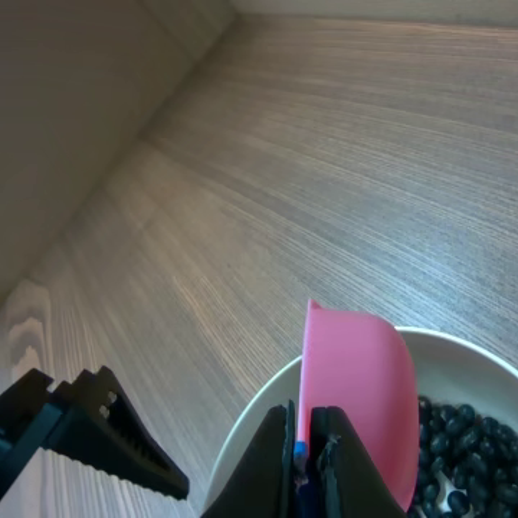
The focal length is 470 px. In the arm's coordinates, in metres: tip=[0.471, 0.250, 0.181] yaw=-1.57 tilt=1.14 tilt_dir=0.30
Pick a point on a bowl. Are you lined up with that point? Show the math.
Bowl: pixel (465, 374)
Going straight down, the gripper lands at: (492, 508)
Gap right in the picture ≈ 0.005 m, after correcting for the viewing angle (in raw pixels, the point is left of the landing spot)
Gap up in the picture ≈ 0.047 m
Picture right, in the arm's axes = (cos(yaw), sin(yaw)) = (cos(-1.57), sin(-1.57)) = (0.001, -1.000)
Picture up, in the arm's axes = (-sin(yaw), cos(yaw)) = (1.000, 0.001)
Move = gap right × picture right + gap up × picture up = 0.005 × (0.001, -1.000) + 0.047 × (1.000, 0.001) = (0.047, -0.005) m
Target = tip + move = (0.471, 0.250) + (0.047, -0.005) = (0.518, 0.245) m
Distance to move = √(0.047² + (-0.005)²) = 0.047 m
Lined up (within 0.02 m)? 0.047 ≥ 0.02, so no
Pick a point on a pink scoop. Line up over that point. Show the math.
Pink scoop: pixel (357, 361)
Going straight down, the gripper lands at: (492, 508)
Gap right in the picture ≈ 0.002 m
Gap up in the picture ≈ 0.020 m
Picture right, in the arm's axes = (cos(yaw), sin(yaw)) = (cos(-1.57), sin(-1.57)) = (0.001, -1.000)
Picture up, in the arm's axes = (-sin(yaw), cos(yaw)) = (1.000, 0.001)
Move = gap right × picture right + gap up × picture up = 0.002 × (0.001, -1.000) + 0.020 × (1.000, 0.001) = (0.020, -0.002) m
Target = tip + move = (0.471, 0.250) + (0.020, -0.002) = (0.491, 0.248) m
Distance to move = √(0.020² + (-0.002)²) = 0.02010 m
Lined up already (within 0.02 m)? 0.02010 ≥ 0.02, so no
